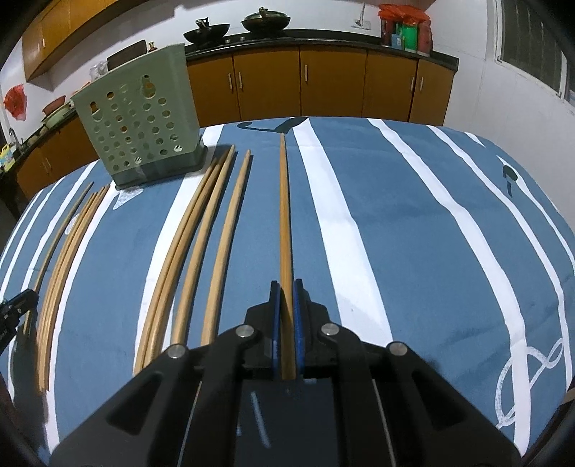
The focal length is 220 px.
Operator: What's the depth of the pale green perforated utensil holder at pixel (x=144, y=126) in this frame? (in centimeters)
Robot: 17.2 cm
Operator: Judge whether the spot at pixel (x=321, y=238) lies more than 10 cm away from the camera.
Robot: yes
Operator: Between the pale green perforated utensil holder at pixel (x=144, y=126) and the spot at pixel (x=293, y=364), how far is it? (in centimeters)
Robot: 24.3 cm
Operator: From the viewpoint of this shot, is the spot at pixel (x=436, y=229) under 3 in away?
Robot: no
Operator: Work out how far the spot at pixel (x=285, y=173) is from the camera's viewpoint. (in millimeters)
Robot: 207 mm
